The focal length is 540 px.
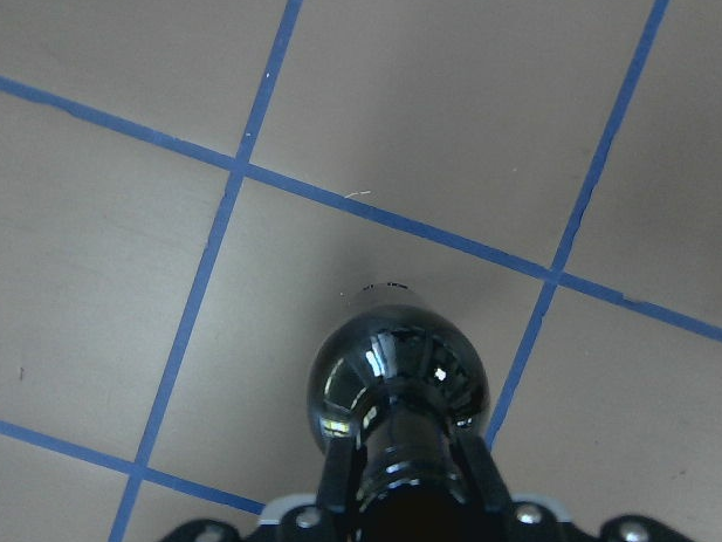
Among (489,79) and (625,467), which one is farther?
(625,467)

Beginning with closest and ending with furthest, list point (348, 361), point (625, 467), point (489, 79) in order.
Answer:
point (348, 361) < point (489, 79) < point (625, 467)

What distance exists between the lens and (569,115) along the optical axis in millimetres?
386

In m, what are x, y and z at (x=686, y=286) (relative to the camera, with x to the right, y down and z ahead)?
(0.241, 0.011, 0.399)

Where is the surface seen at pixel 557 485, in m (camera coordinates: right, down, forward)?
(0.150, 0.164, 0.412)

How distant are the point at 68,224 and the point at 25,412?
0.473ft

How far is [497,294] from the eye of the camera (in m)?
0.397

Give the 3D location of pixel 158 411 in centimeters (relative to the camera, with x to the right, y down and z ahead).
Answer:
(-15.0, 10.4, 40.2)

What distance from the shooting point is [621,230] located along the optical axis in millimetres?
394

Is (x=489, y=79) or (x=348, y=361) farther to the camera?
(x=489, y=79)

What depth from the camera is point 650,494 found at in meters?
0.414

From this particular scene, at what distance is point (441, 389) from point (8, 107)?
368 mm

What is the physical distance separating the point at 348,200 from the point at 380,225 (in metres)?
0.029

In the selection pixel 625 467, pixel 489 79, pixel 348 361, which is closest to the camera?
pixel 348 361

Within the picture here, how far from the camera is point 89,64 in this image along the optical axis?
0.377 metres

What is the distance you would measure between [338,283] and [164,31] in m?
0.213

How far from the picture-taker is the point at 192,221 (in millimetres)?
389

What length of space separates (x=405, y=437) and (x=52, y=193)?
0.349 meters

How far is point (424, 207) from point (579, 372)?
0.170m

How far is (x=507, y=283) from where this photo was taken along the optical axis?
1.301 ft

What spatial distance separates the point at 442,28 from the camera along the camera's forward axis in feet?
1.243

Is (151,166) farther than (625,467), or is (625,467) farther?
(625,467)

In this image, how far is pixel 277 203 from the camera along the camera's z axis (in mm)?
388
